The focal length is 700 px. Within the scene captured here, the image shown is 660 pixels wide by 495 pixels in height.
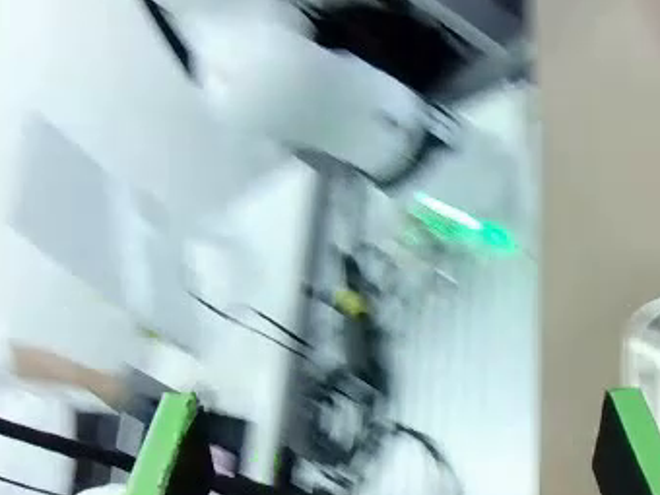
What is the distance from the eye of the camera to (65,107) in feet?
7.843

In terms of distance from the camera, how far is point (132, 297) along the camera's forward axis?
110.1cm

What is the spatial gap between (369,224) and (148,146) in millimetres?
1663

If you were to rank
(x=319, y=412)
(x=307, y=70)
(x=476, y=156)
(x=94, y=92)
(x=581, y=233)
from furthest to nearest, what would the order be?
(x=94, y=92)
(x=319, y=412)
(x=476, y=156)
(x=307, y=70)
(x=581, y=233)

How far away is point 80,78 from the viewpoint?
2.442 metres

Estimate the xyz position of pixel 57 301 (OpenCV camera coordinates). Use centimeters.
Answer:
(-90.0, 18.1, 220.7)

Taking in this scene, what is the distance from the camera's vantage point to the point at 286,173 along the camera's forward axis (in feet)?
4.221

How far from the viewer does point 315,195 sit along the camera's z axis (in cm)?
119.4

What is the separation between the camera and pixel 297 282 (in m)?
1.123

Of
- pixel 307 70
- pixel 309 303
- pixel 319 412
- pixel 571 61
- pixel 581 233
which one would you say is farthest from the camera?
pixel 309 303

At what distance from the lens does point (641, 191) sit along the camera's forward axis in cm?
49.3

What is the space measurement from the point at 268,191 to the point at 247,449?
19.35 inches

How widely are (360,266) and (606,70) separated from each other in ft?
1.775

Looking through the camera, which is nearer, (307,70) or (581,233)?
(581,233)

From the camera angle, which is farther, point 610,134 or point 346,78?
point 346,78

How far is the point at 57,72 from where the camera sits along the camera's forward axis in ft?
7.857

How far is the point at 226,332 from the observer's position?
4.190 ft

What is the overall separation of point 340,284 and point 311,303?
10.2 cm

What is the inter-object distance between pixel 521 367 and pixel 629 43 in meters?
0.358

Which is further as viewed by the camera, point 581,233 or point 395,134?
point 395,134

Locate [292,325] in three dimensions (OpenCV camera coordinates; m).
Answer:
(-0.060, 0.121, 1.102)

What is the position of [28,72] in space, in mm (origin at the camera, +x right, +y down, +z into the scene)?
(-1099, -611, 2338)

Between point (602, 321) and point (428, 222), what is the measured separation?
366mm
